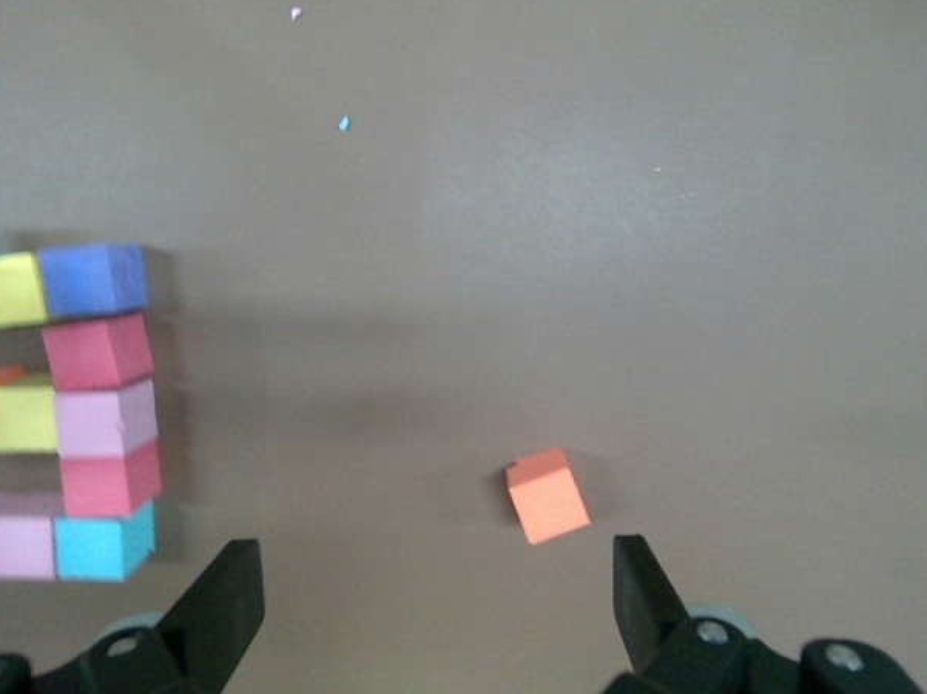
1. If the gripper moves 90 centimetres in the direction it points, is it still short of the cube at pixel (545, 494), or not? Answer yes or no.
no
2. right shift needed to reach the cube at pixel (545, 494)? Answer yes or no.
yes
